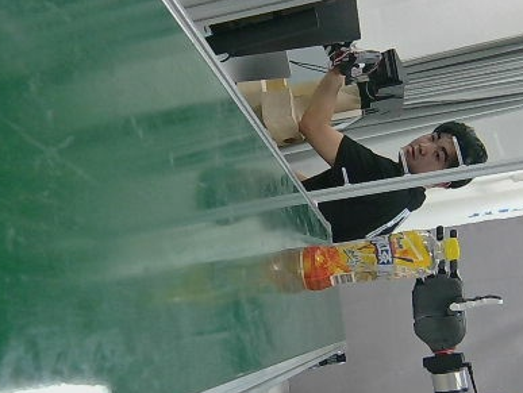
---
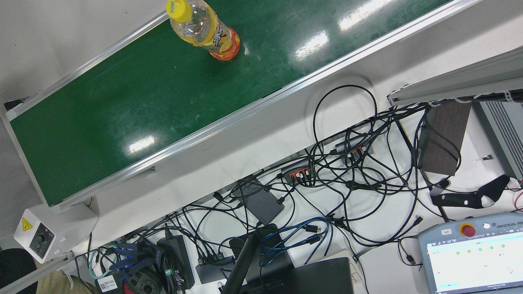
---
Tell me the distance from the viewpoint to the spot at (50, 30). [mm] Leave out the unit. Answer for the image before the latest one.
274
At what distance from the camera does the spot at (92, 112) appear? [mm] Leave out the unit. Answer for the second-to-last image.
300
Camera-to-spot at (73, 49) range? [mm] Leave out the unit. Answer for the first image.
293
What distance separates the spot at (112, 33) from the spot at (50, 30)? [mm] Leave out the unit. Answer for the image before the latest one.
76
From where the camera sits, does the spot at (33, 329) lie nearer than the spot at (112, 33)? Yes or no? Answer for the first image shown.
yes
